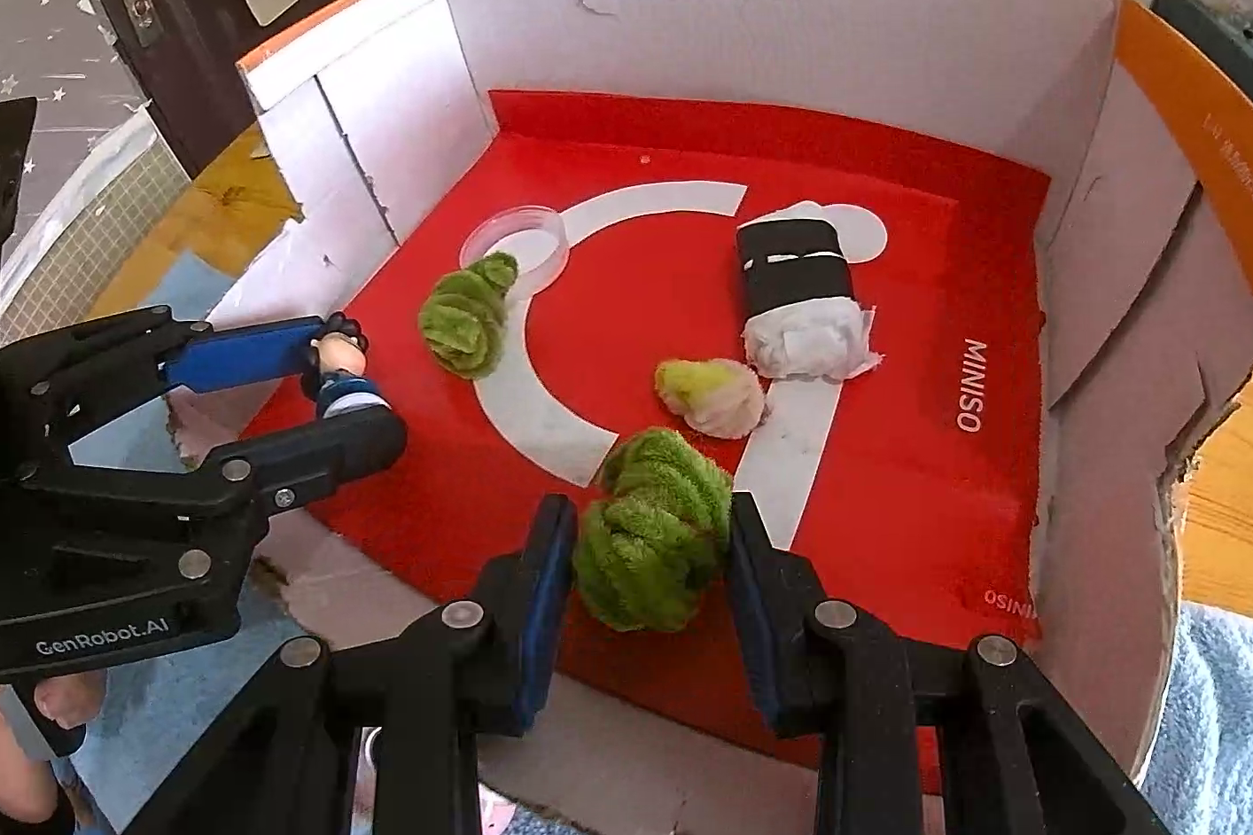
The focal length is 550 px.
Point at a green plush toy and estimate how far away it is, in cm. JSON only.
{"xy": [649, 547], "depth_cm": 10.1}
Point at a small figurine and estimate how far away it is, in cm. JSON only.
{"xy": [335, 383], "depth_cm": 14.1}
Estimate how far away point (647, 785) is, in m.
0.070
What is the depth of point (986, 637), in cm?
6.4
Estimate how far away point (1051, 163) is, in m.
0.149
